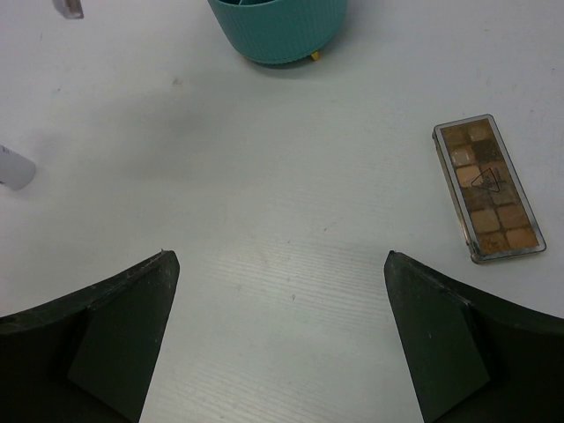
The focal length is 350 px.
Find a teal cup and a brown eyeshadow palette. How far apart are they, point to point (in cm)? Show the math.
Teal cup: pixel (270, 31), depth ≈ 33.9 cm
Brown eyeshadow palette: pixel (496, 216), depth ≈ 28.2 cm
Offset in the image plane ≈ 26.0 cm
Depth offset = 33.9 − 28.2 = 5.7 cm
Distance = √(offset in the image plane² + depth offset²) = √(26.0² + 5.7²) = 26.6 cm
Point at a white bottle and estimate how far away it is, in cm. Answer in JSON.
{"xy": [16, 167], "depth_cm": 42.1}
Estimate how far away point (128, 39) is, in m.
0.49
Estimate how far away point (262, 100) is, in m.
0.39
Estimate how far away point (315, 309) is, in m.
0.30
